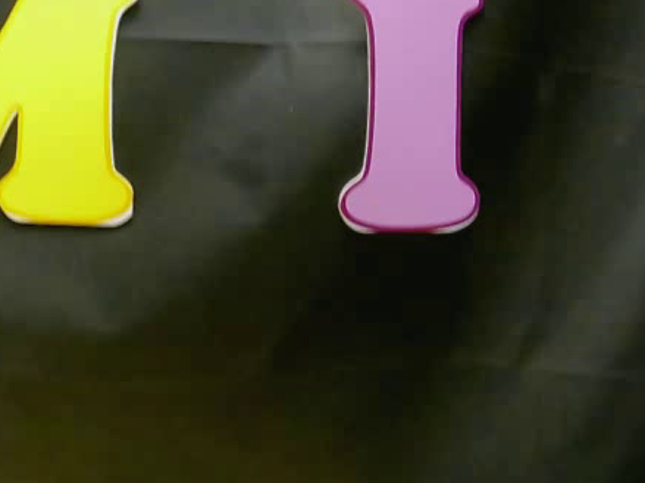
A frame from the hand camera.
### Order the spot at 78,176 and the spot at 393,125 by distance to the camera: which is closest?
spot at 78,176

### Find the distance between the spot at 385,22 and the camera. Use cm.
39.7

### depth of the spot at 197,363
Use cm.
42.0

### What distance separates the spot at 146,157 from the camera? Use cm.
37.6

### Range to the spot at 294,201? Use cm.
41.7

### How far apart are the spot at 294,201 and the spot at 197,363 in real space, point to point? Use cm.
18.6

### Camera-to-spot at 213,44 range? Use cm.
37.8

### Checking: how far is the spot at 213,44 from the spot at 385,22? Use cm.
15.6

